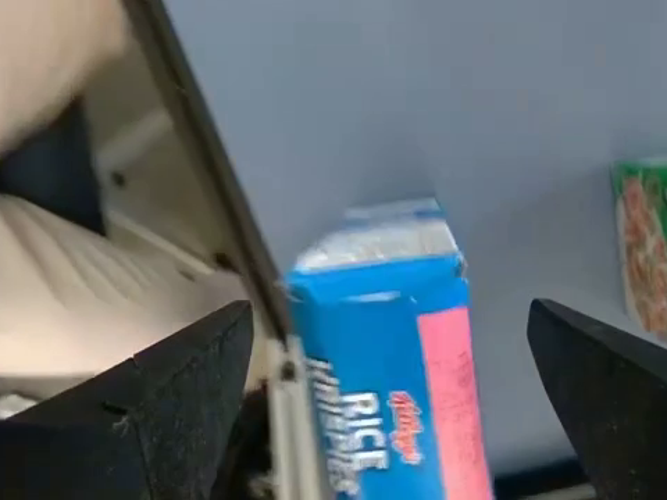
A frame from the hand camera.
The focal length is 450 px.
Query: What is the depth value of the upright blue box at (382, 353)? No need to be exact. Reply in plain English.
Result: Measured from the camera, the upright blue box at (382, 353) is 0.11 m away.
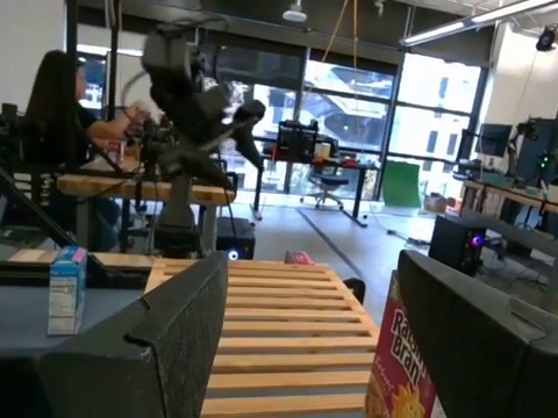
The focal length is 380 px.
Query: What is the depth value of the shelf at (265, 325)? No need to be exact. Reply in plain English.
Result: Measured from the camera, the shelf at (265, 325) is 0.39 m away.
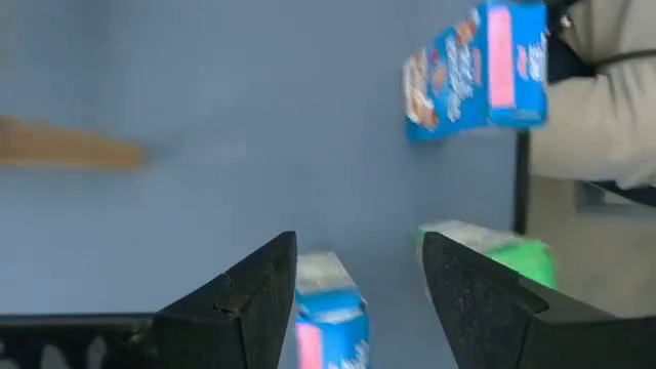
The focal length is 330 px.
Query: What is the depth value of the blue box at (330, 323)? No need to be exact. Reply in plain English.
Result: Measured from the camera, the blue box at (330, 323) is 0.17 m away.
